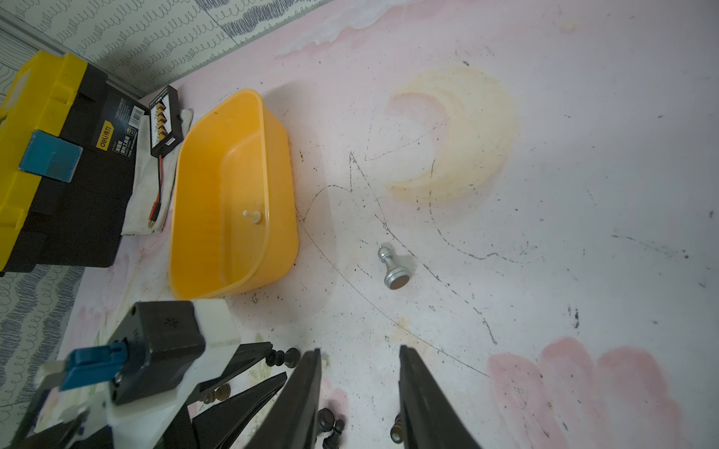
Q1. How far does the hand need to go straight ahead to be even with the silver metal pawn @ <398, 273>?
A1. ~0.120 m

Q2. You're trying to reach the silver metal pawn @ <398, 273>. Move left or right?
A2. right

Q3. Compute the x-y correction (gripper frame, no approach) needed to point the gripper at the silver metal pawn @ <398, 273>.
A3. 0.037 m right; 0.054 m down

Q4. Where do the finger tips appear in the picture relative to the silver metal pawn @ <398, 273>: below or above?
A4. below

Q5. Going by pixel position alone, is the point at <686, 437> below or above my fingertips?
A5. below

